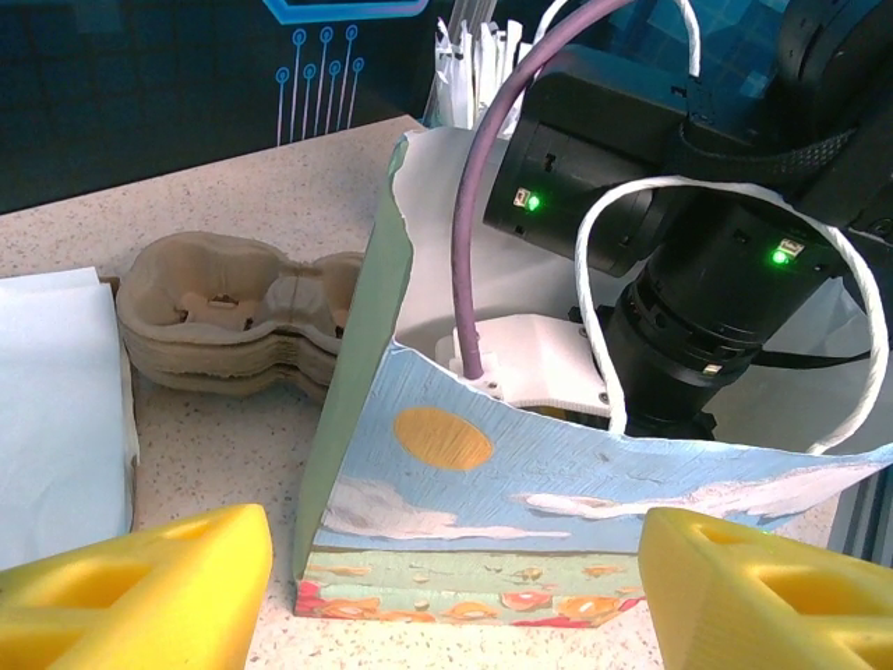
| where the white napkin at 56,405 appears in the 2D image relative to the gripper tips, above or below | above |
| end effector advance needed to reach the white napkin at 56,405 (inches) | 7.9 |
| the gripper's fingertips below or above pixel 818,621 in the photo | above |
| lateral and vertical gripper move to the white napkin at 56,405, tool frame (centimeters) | left: 24.3, then down: 11.5 |
